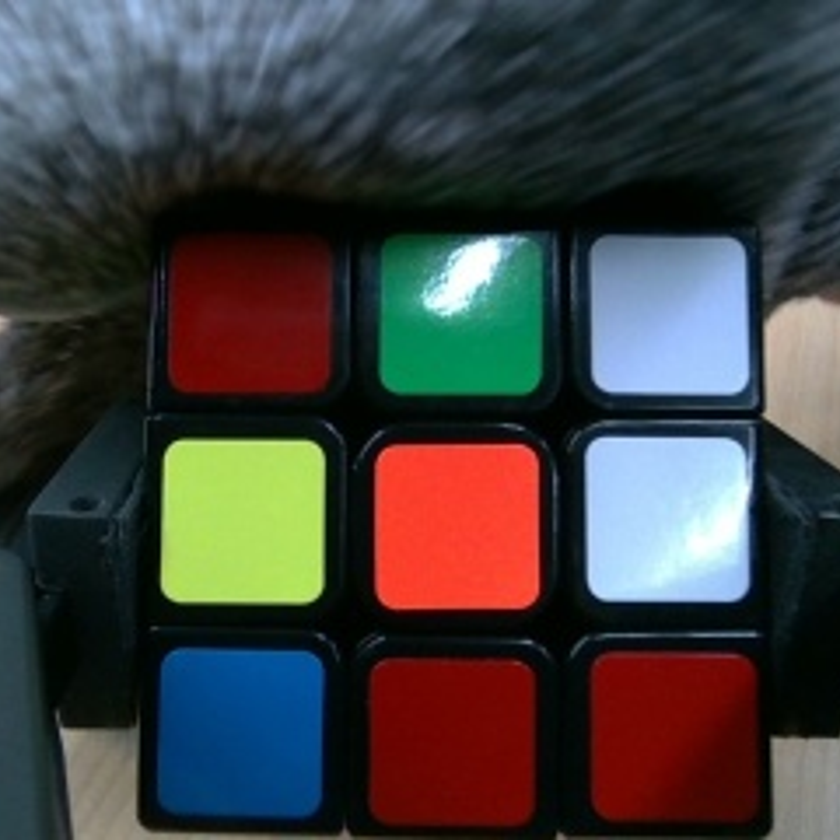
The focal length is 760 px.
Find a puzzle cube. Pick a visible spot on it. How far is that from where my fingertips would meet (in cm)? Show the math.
Where the fingertips would meet: at (406, 470), depth ~ 11.4 cm
Puzzle cube: at (460, 526), depth ~ 7.8 cm
Forward = object depth - fingertip depth = 7.8 - 11.4 = -3.6 cm
Right of the fingertips ~ 0.2 cm
Down from the fingertips ~ 0.3 cm
Straight-line distance = sqrt(forward**2 + right**2 + down**2) = sqrt((-3.6)**2 + 0.2**2 + 0.3**2) = 3.6 cm
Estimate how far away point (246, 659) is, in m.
0.078
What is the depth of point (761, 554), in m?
0.077
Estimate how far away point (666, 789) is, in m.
0.076
